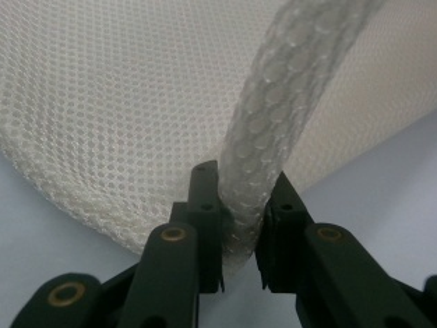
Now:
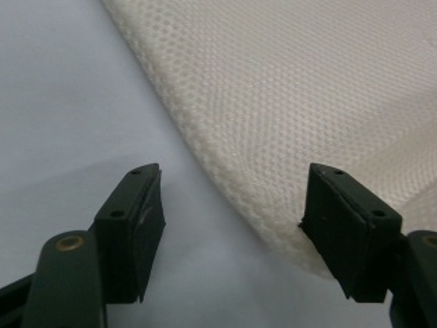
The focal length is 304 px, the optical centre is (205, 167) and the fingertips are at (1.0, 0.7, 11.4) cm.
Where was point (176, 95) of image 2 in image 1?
[6, 137]
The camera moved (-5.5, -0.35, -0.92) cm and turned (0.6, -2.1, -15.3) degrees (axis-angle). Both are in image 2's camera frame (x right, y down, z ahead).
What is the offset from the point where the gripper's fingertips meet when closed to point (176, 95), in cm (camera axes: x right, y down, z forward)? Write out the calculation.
Match in image 1: (6, 137)
Lens distortion: small
Corrected for the turn = (6, 137) rotated by (-0.6, 2.1, 15.3) degrees = (36, 92)
Parallax in x = 36 − 176 = -140 px
Pixels from centre = 36 − 205 = -169 px
Depth = (focal length × move right − pixels from centre × move ahead) / parallax = (304 × (-5.5) − (-169) × (-0.92)) / (-140) = (-1672 − 155.48) / (-140) = -1827.48 / (-140) = 13.1 cm
Right of the camera = (x − centre x) × depth / focal length = (176 − 205) × 13.1 / 304 = -1.2 cm
Down from the camera = (y − centre y) × depth / focal length = (95 − 167) × 13.1 / 304 = -3.1 cm
Offset = (right, down, depth) − fingertips = (-1.2, -3.1, 13.1) − (1.0, 0.7, 11.4) = (-2.2, -3.8, 1.7) cm
Would the fingertips close on that exact spot? no
